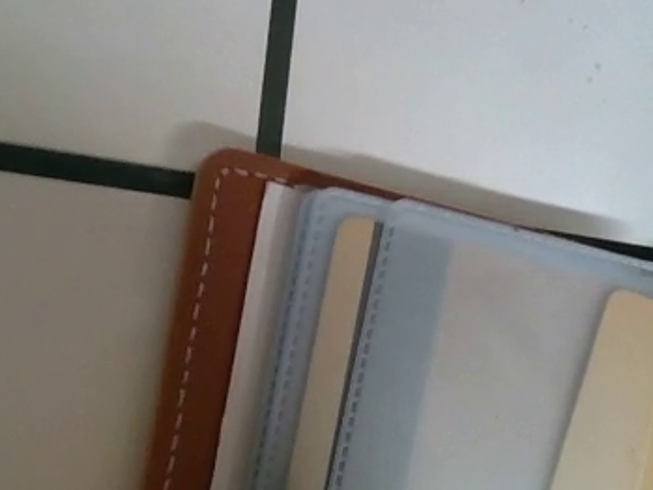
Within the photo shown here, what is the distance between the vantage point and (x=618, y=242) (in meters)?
0.136

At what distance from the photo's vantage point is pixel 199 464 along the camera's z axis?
10.1cm

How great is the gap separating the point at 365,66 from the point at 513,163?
0.031 metres

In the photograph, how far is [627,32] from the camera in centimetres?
13.9

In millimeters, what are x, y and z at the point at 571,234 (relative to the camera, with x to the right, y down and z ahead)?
(43, -2, 132)

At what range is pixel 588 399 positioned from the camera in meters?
0.115

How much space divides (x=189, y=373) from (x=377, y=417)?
0.027 m

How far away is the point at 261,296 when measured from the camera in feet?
0.341

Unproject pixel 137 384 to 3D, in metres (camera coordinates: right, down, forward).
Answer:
(-0.026, 0.020, 0.102)

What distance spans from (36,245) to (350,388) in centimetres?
4.7

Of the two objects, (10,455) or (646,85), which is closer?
(10,455)

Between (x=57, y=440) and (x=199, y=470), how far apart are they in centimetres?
2.0

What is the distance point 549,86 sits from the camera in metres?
0.131

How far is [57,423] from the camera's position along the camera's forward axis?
0.097 m

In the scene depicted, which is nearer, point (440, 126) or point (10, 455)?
point (10, 455)

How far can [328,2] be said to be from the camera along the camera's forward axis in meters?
0.115

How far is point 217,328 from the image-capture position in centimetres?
10.2

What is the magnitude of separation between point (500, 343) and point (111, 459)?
5.9 centimetres

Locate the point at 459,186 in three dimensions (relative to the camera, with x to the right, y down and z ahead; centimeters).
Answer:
(2.2, -0.9, 12.3)

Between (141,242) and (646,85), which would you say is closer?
(141,242)
